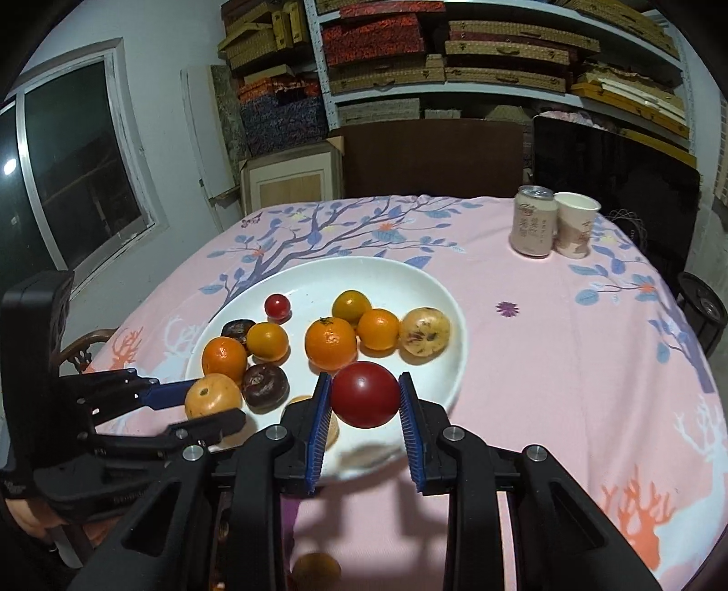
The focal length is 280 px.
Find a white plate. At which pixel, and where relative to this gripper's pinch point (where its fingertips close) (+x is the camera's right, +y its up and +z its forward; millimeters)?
(409, 282), offset (44, 65, 157)

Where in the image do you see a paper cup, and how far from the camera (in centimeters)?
(574, 225), 29.2 centimeters

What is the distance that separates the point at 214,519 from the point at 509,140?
1322 millimetres

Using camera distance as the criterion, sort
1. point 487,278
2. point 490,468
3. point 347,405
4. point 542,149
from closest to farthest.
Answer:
point 490,468 < point 347,405 < point 487,278 < point 542,149

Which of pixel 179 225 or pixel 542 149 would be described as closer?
pixel 542 149

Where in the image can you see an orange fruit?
(316, 570)

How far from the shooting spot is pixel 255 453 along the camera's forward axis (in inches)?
2.59

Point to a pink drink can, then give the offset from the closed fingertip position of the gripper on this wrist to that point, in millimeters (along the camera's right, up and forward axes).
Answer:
(532, 222), offset (218, 151, 180)

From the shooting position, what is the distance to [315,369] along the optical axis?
0.24 metres

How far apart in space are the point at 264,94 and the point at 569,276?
1.69m

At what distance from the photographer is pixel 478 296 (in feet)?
0.97

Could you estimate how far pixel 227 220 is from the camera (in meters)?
1.45

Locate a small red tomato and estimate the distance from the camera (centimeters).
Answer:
[277,306], 28.6 centimeters

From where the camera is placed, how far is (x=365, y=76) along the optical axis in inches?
36.45

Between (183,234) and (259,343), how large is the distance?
134.6cm

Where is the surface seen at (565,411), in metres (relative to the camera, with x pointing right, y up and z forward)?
(0.158, -0.080, 0.170)

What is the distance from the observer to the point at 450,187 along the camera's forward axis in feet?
3.68

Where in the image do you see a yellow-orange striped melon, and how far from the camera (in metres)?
(213,395), 0.159 metres

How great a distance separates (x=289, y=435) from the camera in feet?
0.25

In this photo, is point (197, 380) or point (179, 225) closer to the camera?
point (197, 380)

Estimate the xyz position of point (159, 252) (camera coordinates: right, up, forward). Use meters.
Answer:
(-1.017, 0.281, 1.085)

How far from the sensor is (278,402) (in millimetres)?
219

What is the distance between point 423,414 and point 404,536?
0.11 meters
